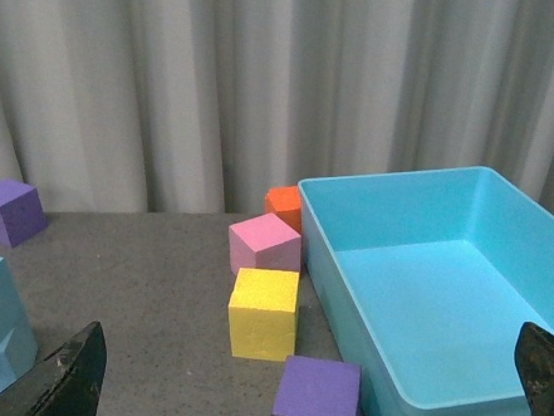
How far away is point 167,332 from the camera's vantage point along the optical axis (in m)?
0.49

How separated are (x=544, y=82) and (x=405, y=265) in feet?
0.98

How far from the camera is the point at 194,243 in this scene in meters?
0.64

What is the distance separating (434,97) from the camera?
0.69m

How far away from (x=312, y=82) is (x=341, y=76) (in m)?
0.04

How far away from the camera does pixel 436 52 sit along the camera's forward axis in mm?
661

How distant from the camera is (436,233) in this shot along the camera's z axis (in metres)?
0.64

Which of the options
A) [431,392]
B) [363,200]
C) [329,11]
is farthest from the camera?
[329,11]

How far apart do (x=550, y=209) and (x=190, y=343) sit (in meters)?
0.57

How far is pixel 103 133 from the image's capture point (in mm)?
646

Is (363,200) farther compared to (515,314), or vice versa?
(363,200)

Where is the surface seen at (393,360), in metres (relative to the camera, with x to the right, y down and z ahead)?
(0.109, 0.142, 0.464)

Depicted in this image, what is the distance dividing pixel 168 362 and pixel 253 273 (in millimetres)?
115

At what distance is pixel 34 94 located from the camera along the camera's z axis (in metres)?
0.64

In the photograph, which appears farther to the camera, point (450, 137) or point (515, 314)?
point (450, 137)

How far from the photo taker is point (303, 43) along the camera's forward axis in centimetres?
62.6

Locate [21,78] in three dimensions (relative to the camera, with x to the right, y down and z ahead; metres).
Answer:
(-0.328, -0.167, 0.634)

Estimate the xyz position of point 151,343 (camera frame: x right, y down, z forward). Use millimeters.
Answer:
(-123, 133, 482)

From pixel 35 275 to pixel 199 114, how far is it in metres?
0.28

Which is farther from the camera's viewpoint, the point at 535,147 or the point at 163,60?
the point at 535,147

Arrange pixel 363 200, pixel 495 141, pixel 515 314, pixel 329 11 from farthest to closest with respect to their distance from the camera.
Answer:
pixel 495 141
pixel 329 11
pixel 363 200
pixel 515 314

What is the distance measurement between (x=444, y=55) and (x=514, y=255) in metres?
0.28

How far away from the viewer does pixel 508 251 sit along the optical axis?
1.861 feet
